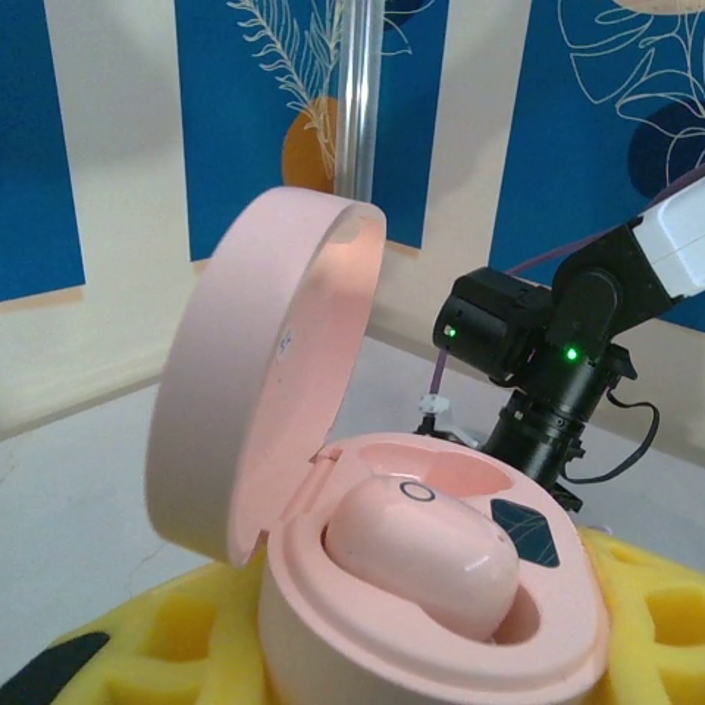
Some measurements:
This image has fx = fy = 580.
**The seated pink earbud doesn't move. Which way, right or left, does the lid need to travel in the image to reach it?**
right

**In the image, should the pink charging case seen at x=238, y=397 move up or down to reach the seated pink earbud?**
down

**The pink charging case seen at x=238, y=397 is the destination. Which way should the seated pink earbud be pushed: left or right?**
left

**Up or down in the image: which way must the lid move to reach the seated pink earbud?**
down

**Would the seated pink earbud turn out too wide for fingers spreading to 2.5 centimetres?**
No

